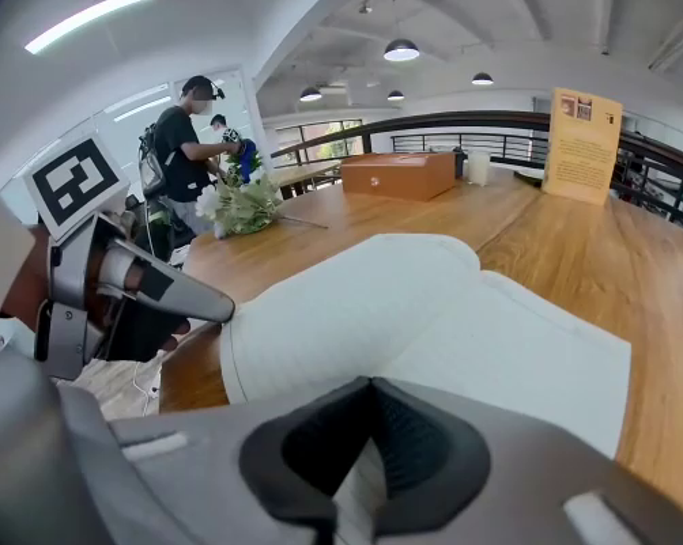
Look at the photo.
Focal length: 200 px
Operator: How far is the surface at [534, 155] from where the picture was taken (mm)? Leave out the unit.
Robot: 3279
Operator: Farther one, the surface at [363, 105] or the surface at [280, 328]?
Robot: surface at [363, 105]
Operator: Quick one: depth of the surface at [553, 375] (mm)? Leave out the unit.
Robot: 75
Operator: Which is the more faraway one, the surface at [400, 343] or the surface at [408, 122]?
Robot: surface at [408, 122]
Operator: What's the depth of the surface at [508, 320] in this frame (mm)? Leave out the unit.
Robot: 117
